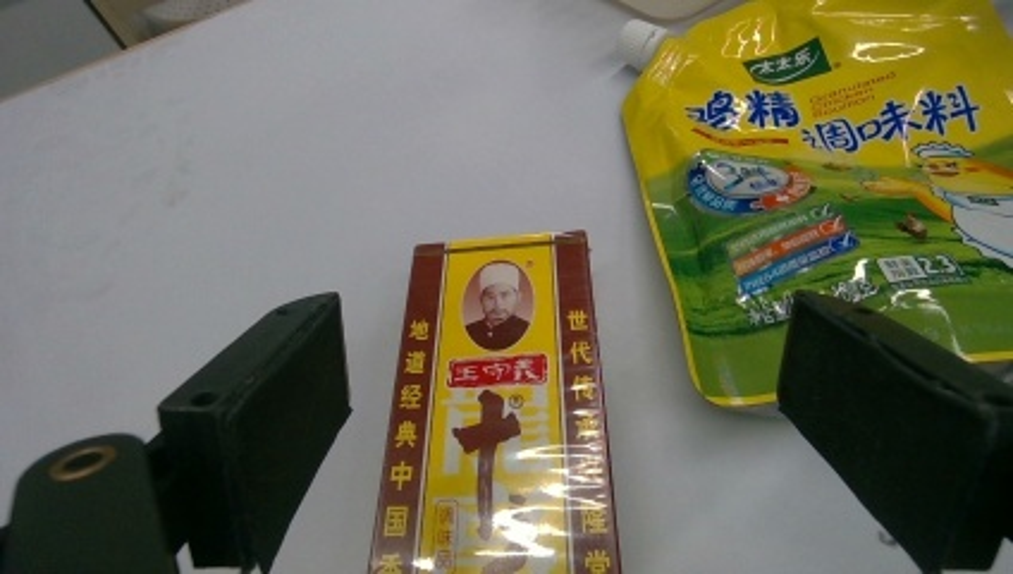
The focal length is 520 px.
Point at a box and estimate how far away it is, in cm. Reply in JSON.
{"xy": [493, 508], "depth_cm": 12.4}
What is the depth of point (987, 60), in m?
0.208
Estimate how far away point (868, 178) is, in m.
0.175
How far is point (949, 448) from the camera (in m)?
0.063
